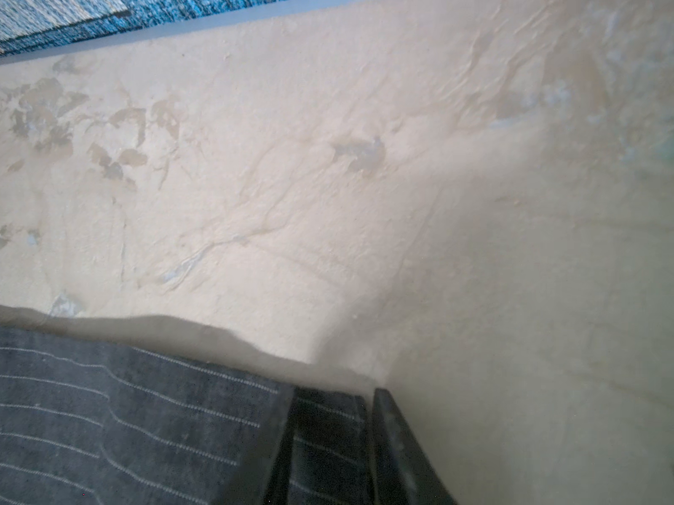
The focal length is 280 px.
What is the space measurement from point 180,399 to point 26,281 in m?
0.119

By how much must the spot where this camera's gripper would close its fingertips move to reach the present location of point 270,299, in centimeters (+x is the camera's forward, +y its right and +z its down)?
(2.1, -2.5, -3.2)

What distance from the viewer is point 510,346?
0.306 feet

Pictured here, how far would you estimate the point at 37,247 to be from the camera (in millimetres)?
153

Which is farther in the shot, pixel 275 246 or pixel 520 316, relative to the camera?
pixel 275 246

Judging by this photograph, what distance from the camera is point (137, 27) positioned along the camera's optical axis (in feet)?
0.620

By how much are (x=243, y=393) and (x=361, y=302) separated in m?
0.055

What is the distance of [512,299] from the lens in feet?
0.312

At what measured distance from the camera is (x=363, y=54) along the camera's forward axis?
0.123 m

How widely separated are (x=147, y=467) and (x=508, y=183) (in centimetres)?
16.8

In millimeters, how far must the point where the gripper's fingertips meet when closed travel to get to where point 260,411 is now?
28

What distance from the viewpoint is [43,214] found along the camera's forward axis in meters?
0.156

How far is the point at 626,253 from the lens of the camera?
3.53 inches

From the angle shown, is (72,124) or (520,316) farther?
(72,124)

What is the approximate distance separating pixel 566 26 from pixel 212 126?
0.150 m

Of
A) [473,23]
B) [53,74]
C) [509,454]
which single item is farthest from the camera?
[53,74]

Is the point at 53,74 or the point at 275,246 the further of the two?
the point at 53,74

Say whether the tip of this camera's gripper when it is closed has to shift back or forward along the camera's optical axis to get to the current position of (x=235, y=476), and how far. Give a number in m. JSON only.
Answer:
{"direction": "back", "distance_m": 0.035}

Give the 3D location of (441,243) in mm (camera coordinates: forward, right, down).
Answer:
(103, 38, -3)

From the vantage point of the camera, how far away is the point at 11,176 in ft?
0.550

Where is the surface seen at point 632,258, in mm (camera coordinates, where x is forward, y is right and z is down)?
(89, 92, 2)

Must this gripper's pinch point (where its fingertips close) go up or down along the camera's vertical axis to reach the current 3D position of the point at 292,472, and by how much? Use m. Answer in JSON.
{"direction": "down", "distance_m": 0.021}

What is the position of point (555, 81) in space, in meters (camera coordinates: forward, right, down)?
(0.102, 0.079, -0.058)

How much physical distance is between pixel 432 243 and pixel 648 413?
7.5 cm

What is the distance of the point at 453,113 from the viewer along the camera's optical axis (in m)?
0.109

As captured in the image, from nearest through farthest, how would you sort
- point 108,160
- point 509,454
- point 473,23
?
point 509,454 → point 473,23 → point 108,160

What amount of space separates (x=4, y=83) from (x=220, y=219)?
201 millimetres
